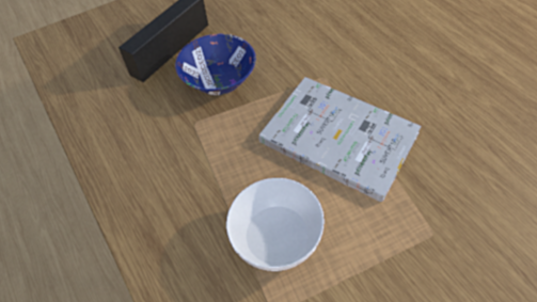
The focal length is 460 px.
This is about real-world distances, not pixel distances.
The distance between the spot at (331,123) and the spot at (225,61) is 0.220m.
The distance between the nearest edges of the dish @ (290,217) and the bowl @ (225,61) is 0.170m.
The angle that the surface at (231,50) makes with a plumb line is 33 deg.
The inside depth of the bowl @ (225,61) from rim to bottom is 0.038m.
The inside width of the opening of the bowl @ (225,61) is 0.117m.
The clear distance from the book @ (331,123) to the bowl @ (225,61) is 0.068m.
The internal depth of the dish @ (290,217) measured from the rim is 0.039m.
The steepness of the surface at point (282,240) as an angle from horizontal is 0 deg.
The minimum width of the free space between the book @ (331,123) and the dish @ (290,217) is 0.055m.
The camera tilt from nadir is 34 deg.
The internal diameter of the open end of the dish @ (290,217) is 0.112m.
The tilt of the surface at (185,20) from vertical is 0 deg.
